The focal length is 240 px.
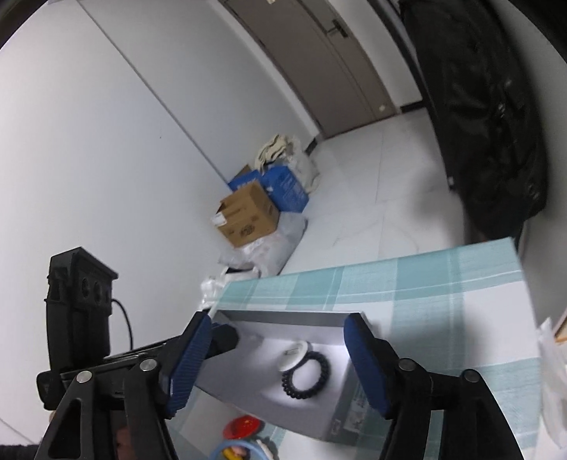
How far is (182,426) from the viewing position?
209mm

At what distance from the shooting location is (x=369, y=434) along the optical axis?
0.411ft

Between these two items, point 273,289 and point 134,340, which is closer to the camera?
point 273,289

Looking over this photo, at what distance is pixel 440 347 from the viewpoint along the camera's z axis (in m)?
0.150

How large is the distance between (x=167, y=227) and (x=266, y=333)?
3.119ft

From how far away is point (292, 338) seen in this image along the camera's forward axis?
0.238m

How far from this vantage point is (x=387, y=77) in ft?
5.617

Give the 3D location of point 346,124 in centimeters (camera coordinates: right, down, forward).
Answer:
(63.0, -108.4, 221.9)

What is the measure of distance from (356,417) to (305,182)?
1.480 m

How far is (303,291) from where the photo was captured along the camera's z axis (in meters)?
0.307

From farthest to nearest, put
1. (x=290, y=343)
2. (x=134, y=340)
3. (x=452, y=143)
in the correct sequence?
(x=134, y=340), (x=452, y=143), (x=290, y=343)

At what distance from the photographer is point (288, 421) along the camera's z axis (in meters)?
0.167

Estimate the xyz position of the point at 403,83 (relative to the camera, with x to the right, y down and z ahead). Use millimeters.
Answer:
(1075, -1357, 1684)

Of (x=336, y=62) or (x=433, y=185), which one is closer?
(x=433, y=185)

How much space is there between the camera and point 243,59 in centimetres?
176.7

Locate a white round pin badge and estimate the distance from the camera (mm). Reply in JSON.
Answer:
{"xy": [291, 357], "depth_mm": 219}

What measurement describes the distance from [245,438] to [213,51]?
85.46 inches

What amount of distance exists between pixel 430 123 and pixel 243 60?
1646mm

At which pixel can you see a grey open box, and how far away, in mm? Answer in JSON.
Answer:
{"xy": [343, 414], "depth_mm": 116}

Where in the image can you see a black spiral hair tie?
[306,376]
